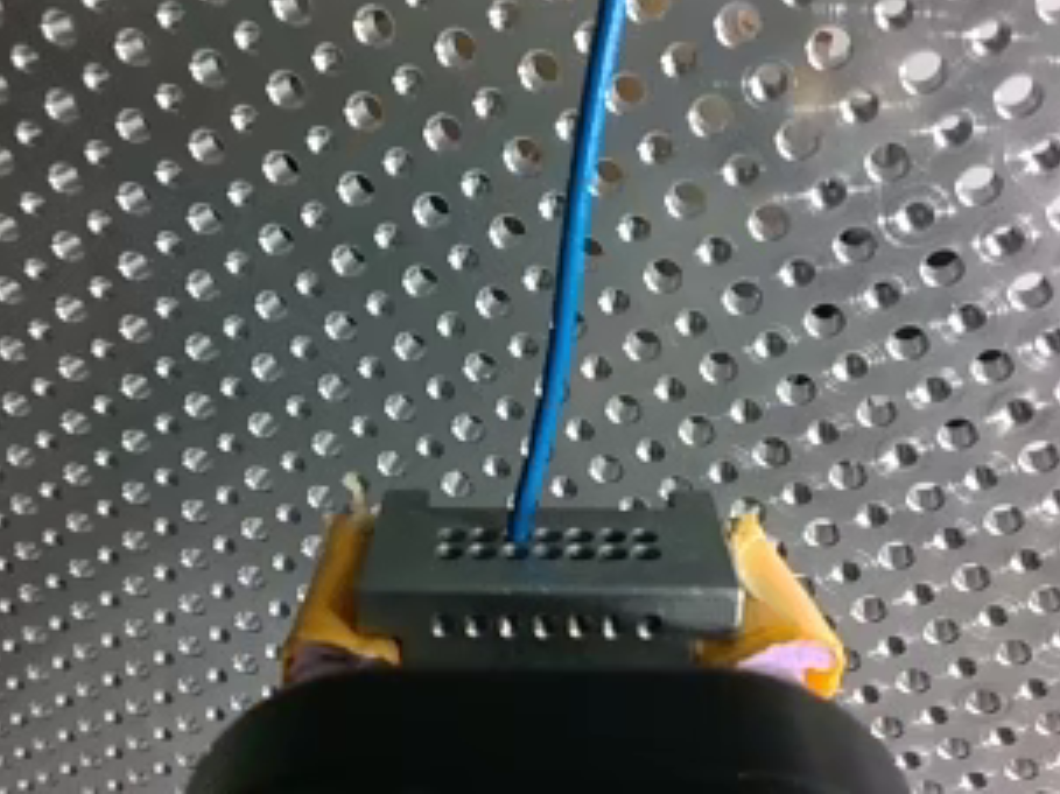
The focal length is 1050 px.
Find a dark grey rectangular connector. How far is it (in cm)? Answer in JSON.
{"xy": [606, 592], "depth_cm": 11.3}
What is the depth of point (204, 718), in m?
0.385
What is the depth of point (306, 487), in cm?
31.9
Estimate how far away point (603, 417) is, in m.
0.283
